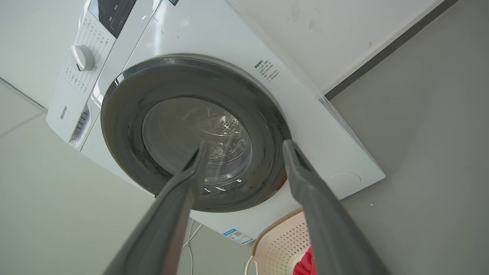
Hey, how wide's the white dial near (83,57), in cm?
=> Looks like 4.3cm.
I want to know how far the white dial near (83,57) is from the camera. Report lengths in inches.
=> Somewhere near 15.7in.
